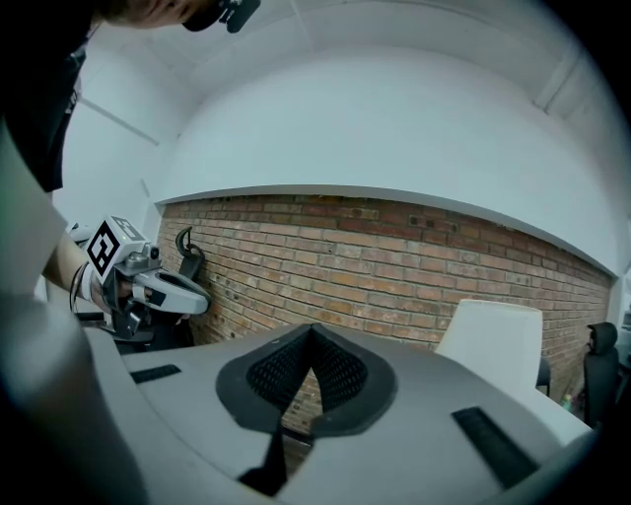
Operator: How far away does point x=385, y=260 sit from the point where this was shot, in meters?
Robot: 0.59
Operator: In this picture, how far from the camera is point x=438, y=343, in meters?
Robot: 0.46
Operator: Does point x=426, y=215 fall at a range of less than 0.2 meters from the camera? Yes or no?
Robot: No.
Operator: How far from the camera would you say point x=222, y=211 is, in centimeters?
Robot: 92
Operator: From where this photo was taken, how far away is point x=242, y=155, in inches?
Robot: 29
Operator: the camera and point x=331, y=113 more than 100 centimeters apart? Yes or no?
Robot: No.
